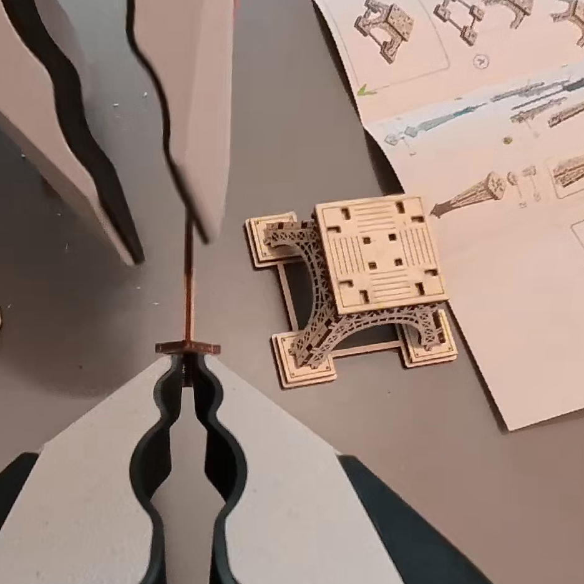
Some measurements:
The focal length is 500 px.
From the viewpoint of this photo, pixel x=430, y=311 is 0.23 meters away.
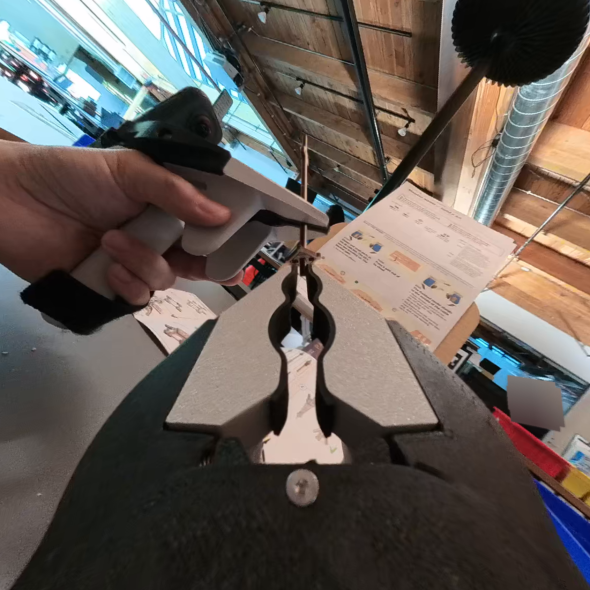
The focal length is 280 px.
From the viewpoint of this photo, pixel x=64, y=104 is 4.10 meters away.
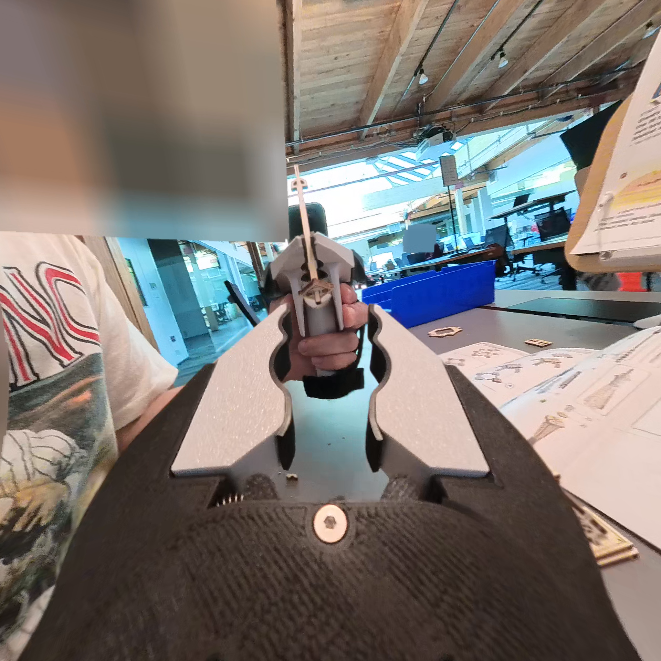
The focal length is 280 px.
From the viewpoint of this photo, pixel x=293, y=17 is 2.45 meters away.
